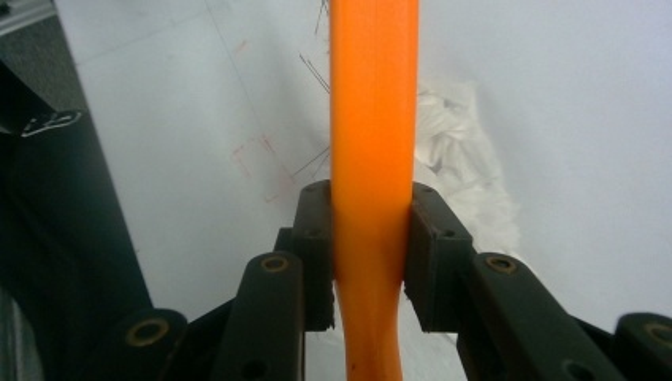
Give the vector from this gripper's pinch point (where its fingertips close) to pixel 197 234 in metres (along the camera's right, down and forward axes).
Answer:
(-0.099, 0.022, 0.113)

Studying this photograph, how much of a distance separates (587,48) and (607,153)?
0.261 feet

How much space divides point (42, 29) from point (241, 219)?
131.5 cm

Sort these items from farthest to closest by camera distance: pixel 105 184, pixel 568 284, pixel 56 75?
pixel 56 75, pixel 105 184, pixel 568 284

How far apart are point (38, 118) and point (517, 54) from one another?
453 mm

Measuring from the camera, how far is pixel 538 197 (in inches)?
8.83

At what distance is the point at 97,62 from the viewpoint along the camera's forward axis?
0.829ft

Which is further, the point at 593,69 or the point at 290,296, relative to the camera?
the point at 593,69

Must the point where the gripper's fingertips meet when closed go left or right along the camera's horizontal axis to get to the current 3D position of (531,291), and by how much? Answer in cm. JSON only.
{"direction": "right", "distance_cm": 2.7}

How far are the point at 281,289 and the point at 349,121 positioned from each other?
43mm

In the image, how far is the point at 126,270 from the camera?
0.29 m

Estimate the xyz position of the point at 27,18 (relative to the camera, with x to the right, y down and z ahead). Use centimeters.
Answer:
(-96.9, -54.0, 108.2)

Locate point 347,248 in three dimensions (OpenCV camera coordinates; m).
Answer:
(0.003, 0.016, 0.092)

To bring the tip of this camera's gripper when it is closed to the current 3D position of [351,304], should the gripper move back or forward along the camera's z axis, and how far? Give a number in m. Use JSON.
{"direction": "back", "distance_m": 0.017}

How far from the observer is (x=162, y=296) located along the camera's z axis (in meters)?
0.22

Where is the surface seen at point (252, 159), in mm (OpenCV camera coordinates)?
(-56, -21, 235)

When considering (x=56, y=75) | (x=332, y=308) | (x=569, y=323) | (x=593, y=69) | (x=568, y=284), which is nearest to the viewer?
(x=569, y=323)

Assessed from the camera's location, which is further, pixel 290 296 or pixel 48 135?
pixel 48 135

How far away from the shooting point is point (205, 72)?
9.85 inches

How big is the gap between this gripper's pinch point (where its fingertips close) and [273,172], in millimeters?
132

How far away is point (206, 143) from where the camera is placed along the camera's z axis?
23.9cm

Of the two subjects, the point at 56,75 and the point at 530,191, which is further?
the point at 56,75

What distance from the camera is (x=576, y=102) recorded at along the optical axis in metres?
0.24

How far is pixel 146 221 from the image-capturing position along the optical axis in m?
0.23

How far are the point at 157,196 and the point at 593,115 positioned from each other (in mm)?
303

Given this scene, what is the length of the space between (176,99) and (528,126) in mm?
248

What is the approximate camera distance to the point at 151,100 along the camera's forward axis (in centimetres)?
24.6
